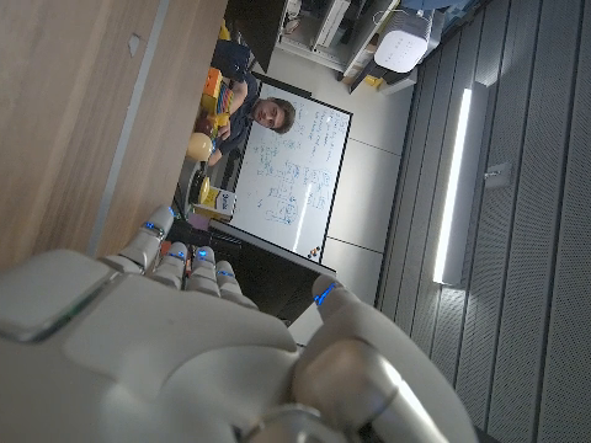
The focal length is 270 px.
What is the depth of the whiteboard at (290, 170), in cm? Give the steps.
True size ≈ 75.0 cm
Edge pixels: (243, 160), (338, 181)
Size in pixels = √((338 - 243)² + (181 - 160)²) = 97 px
Depth = focal length × true size / size in pixels = 270 × 75.0 / 97 = 208.8 cm
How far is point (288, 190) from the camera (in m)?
2.053
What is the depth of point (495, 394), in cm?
132.8
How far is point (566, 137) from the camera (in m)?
1.276
